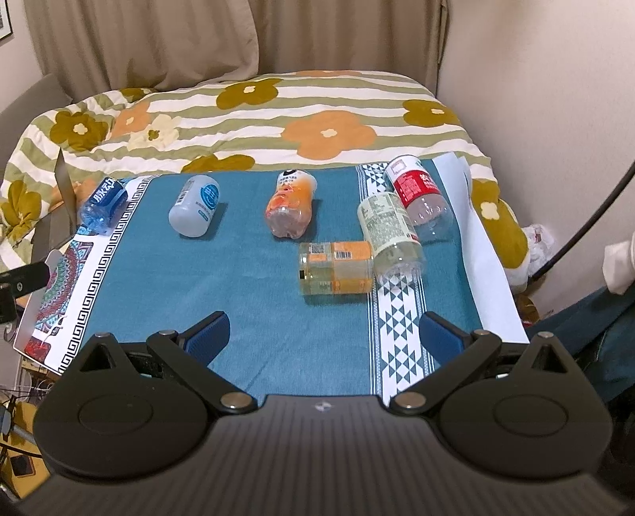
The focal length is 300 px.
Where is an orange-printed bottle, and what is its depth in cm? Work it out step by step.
Location: (331, 267)
Edge pixels: (298, 269), (372, 267)
Size in the image = √((372 − 298)² + (269 − 267)²) = 74 px
Real size ≈ 7.5 cm
Depth = focal length × real size ÷ size in the image = 300 × 7.5 ÷ 74 = 30.4 cm
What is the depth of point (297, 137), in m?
0.852
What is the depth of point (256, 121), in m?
0.916
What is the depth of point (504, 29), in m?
0.644
